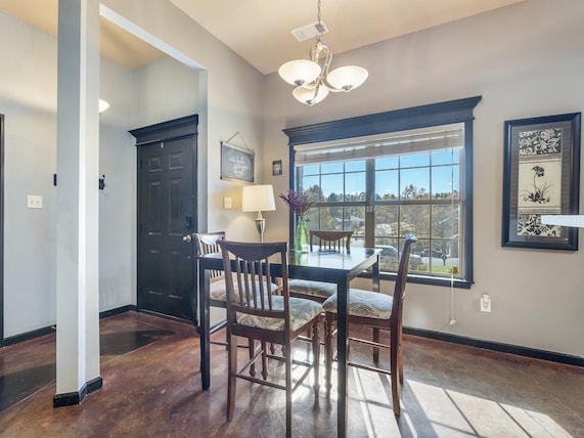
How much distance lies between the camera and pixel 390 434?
5.18ft

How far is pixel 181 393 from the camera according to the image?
1900 mm

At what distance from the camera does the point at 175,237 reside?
3.26 meters

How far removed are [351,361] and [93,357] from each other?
1.88 m

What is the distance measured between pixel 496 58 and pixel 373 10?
1.14 meters

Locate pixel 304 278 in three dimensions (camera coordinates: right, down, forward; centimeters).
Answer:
(7, 33, 162)

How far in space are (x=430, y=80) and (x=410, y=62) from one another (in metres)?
0.28

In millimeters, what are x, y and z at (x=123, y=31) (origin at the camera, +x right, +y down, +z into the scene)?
(-1636, -1817, 2765)

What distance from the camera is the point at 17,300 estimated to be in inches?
103

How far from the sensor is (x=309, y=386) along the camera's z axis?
199 centimetres

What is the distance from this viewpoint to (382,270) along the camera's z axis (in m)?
3.10

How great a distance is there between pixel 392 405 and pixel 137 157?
367 centimetres

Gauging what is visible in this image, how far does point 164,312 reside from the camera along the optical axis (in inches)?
131

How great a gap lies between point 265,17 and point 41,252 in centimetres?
311

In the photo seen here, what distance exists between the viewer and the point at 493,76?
2560 millimetres

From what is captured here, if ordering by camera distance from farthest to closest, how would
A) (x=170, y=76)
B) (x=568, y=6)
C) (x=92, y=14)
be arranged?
(x=170, y=76) > (x=568, y=6) > (x=92, y=14)

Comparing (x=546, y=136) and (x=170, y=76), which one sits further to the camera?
(x=170, y=76)

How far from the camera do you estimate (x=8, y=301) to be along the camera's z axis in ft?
8.38

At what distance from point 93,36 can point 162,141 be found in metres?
1.52

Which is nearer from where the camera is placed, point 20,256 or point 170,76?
point 20,256

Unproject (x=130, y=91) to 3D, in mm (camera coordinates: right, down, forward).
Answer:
(-2028, -1595, 3580)

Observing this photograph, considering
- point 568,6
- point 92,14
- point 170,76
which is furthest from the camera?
point 170,76
